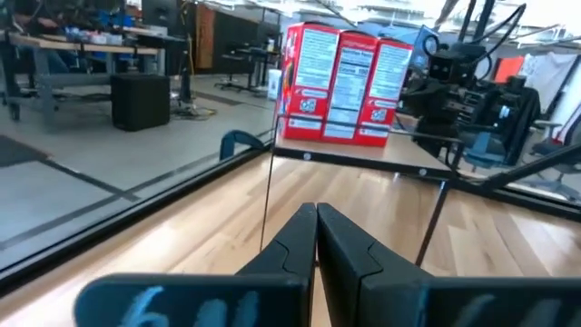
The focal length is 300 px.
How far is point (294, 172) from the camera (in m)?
0.633
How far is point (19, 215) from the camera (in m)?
1.660
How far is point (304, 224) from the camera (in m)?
0.084
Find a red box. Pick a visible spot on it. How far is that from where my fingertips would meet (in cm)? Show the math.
Where the fingertips would meet: at (319, 217), depth ≈ 11.0 cm
Red box: at (311, 37), depth ≈ 29.5 cm
Forward = object depth - fingertip depth = 29.5 - 11.0 = 18.5 cm
Right of the fingertips ≈ 0.9 cm
Down from the fingertips ≈ -14.8 cm
Total distance = √(forward² + right² + down²) = √(18.5² + 0.9² + (-14.8)²) = 23.7 cm
